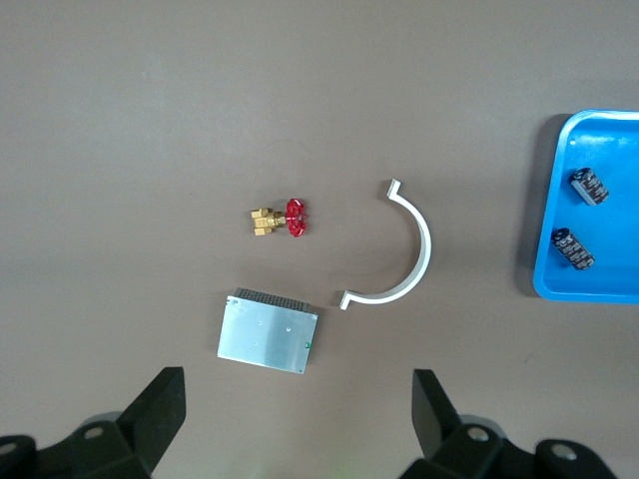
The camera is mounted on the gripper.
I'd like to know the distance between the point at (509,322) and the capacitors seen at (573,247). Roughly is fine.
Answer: 6 in
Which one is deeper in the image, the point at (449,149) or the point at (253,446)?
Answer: the point at (253,446)
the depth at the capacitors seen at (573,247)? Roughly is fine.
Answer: 21 in
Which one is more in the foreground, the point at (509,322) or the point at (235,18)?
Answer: the point at (235,18)
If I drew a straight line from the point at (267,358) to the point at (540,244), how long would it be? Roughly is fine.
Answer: 16 in
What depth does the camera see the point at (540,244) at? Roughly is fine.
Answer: 21 in
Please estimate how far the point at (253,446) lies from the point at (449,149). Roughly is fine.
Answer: 22 in
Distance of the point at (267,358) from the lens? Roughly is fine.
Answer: 22 in
